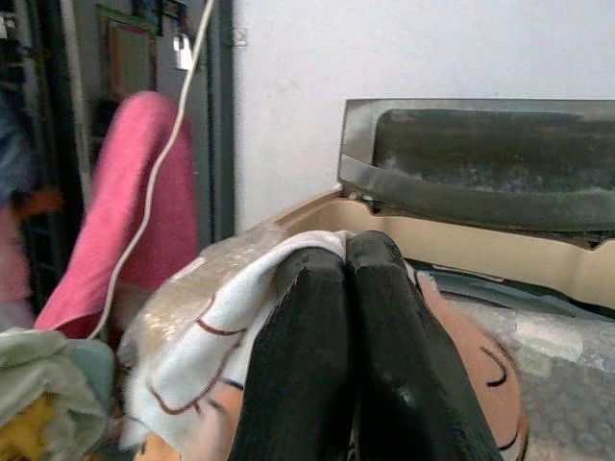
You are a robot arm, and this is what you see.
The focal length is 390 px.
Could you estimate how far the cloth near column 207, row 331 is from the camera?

That's 9.6 cm.

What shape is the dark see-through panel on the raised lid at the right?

It is a long, wide rectangle with rounded corners.

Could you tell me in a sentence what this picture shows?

Two black gripper fingers hold a white and orange cloth in front of a beige appliance with its lid raised, with a pink cloth and other fabrics off to the left.

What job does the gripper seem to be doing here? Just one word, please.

Laundry

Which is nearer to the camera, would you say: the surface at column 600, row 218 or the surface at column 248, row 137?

The surface at column 600, row 218 sits closer.

